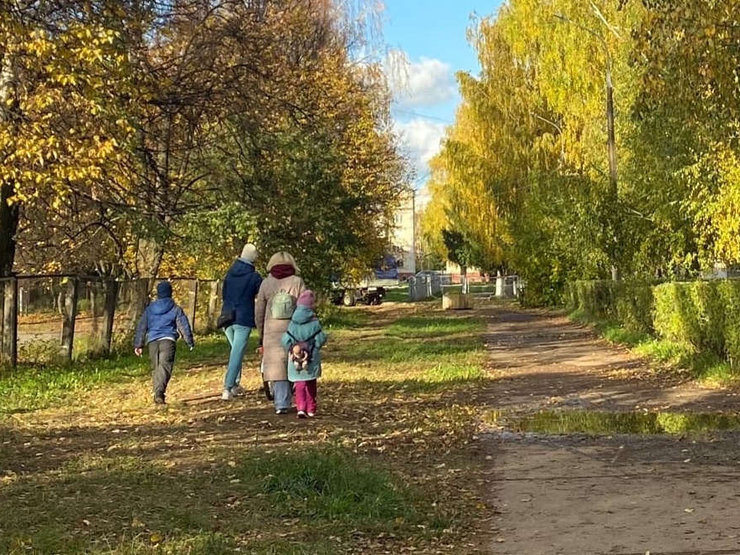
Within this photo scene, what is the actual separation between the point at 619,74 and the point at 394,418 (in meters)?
18.3

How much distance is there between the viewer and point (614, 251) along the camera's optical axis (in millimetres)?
26699

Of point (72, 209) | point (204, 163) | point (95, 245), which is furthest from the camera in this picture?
point (95, 245)

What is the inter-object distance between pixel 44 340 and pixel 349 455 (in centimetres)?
1002

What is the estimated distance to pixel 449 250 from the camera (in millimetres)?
68571

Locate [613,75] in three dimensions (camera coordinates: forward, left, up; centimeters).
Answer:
(2832, -703, 583)

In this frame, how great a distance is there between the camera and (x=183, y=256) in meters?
27.6

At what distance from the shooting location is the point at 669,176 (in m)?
21.9

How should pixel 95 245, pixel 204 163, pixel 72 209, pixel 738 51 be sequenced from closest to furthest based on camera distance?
pixel 738 51
pixel 72 209
pixel 204 163
pixel 95 245

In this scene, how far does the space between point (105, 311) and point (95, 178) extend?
6.03 m

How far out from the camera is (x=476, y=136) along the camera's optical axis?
1579 inches

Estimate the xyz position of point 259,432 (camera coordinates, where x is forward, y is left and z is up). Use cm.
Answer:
(936, 105, -148)

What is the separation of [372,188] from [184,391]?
842 inches

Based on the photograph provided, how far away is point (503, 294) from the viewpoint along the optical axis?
2247 inches

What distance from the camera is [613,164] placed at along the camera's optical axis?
26.8m

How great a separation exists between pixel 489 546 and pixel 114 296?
1429cm

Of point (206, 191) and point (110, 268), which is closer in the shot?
point (206, 191)

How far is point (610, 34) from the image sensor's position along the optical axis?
30.3 m

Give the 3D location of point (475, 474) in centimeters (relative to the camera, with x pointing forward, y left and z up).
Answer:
(778, -83, -156)

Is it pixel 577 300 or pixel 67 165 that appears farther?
pixel 577 300

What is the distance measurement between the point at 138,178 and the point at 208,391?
16.0 ft

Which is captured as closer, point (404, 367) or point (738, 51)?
point (738, 51)

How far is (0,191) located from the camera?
49.1ft
